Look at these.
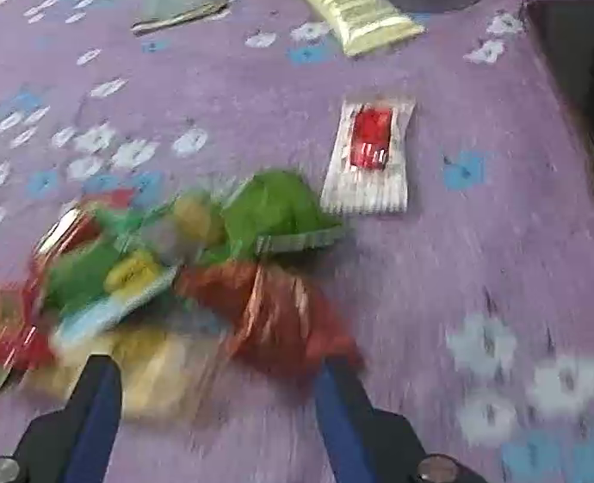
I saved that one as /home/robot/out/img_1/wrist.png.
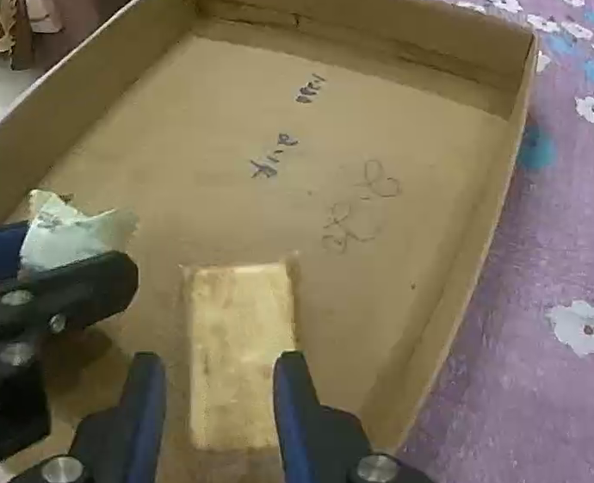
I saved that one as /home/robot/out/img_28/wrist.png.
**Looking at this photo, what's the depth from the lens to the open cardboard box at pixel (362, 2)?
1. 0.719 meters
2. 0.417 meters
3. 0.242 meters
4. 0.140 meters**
3

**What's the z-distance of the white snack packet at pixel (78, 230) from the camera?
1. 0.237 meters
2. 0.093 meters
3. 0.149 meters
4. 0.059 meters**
3

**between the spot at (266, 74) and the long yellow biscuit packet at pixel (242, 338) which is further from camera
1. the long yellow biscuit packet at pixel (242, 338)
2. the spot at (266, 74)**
2

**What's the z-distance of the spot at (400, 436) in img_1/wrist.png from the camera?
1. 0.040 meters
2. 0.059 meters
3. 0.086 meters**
3

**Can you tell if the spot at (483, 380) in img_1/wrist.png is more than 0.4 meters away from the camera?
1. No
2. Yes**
1

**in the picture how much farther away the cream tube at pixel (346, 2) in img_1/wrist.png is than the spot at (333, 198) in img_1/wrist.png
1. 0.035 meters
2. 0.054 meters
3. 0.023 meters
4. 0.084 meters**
4

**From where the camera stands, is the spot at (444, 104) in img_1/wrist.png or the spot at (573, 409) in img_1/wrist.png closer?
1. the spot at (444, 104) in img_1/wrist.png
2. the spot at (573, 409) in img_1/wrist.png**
2

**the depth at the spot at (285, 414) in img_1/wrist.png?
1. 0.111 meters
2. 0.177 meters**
2

